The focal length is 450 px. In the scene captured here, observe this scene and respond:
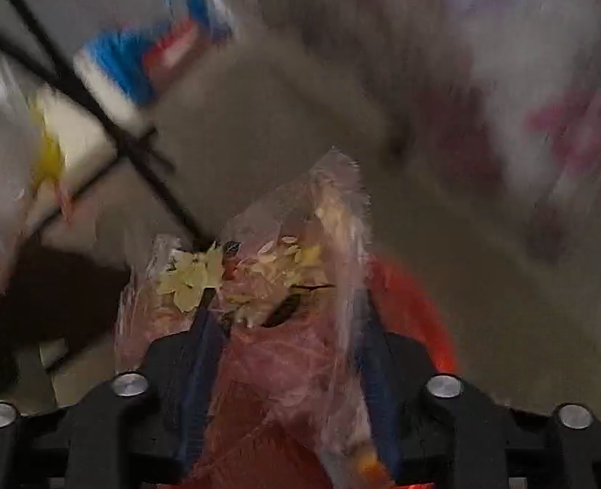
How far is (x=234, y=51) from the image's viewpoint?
1201 millimetres

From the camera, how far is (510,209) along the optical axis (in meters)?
0.296

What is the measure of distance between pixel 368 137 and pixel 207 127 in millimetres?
435

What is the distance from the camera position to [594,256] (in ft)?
1.320

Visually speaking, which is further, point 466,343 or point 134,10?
point 134,10

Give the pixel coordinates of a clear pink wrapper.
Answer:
[277,320]

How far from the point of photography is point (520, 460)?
0.229 feet

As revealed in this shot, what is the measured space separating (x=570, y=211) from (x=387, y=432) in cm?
24.9

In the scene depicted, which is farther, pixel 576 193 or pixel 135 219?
pixel 135 219

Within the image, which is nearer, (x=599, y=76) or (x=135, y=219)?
(x=599, y=76)

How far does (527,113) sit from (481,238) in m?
0.521

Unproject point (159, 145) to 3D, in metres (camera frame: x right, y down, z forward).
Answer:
(-0.372, -0.254, 1.116)

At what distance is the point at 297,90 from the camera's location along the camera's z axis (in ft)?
3.319

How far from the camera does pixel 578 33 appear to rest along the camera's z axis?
0.148m

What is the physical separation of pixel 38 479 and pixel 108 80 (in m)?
1.280

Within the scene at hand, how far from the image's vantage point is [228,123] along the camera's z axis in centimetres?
105.4

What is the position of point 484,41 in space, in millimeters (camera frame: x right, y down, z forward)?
(94, -99, 193)

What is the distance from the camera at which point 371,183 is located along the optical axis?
32.45 inches
